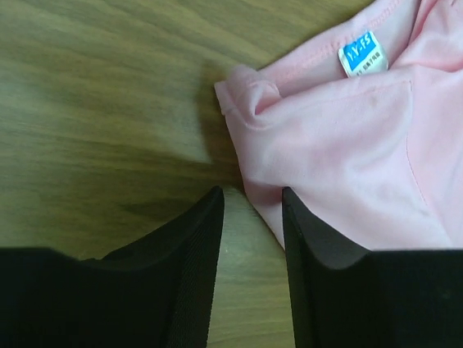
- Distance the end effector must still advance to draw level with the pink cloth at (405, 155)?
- 0.042 m
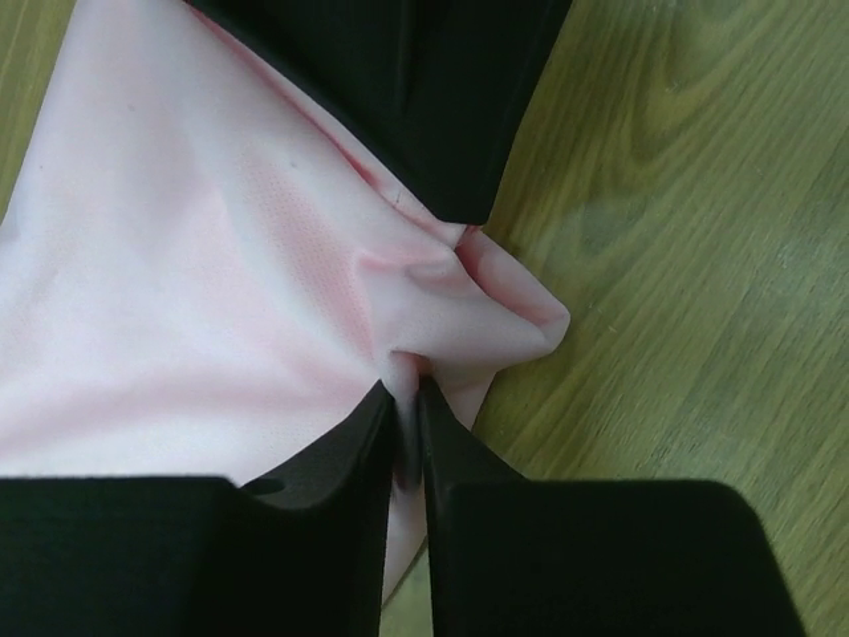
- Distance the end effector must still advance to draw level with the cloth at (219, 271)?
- 0.043 m
